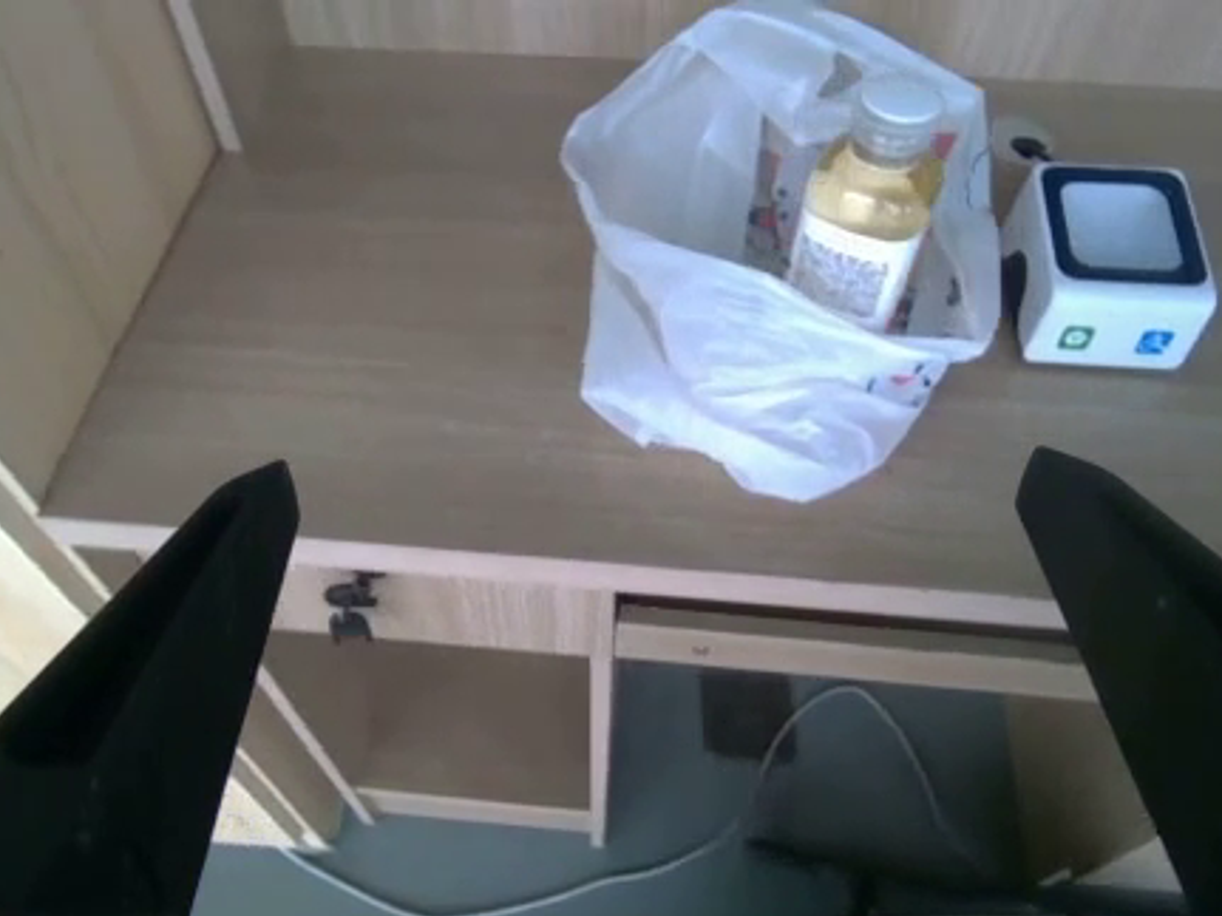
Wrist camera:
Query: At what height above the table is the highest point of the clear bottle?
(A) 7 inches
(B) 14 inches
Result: (A)
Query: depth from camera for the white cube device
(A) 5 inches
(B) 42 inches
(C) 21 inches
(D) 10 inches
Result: (C)
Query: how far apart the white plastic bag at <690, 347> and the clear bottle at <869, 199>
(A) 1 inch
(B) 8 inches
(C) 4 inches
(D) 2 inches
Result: (C)
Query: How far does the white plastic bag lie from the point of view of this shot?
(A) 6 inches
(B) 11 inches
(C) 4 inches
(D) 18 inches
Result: (D)
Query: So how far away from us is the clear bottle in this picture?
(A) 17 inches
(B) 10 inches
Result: (A)
